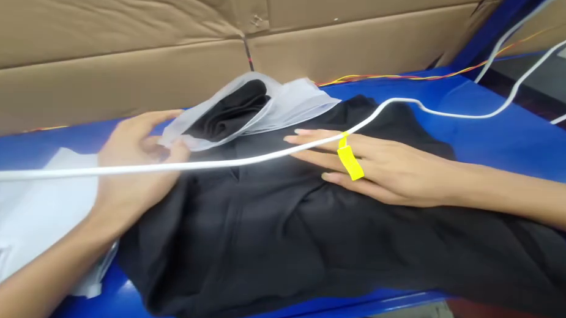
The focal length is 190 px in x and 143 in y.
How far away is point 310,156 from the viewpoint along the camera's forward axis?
18.5 cm

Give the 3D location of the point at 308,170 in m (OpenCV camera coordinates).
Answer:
(0.028, 0.016, 0.217)

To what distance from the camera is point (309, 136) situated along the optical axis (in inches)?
8.14

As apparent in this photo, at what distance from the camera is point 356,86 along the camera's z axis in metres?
0.381

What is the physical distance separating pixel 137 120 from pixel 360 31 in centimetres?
35.4

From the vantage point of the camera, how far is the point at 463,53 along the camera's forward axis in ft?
1.154

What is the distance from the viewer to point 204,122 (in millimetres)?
227

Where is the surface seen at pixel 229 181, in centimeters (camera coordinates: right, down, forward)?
(-5.9, 3.2, 21.2)

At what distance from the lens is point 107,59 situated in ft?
0.891

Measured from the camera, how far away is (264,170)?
0.727 ft

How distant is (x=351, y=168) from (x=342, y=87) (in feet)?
0.994

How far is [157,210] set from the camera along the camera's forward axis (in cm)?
19.0

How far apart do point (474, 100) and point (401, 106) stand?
0.953 ft

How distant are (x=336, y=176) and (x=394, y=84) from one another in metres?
0.334

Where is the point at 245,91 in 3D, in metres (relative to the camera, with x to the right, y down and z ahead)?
(-0.051, -0.123, 0.256)

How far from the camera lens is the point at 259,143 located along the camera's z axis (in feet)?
0.841
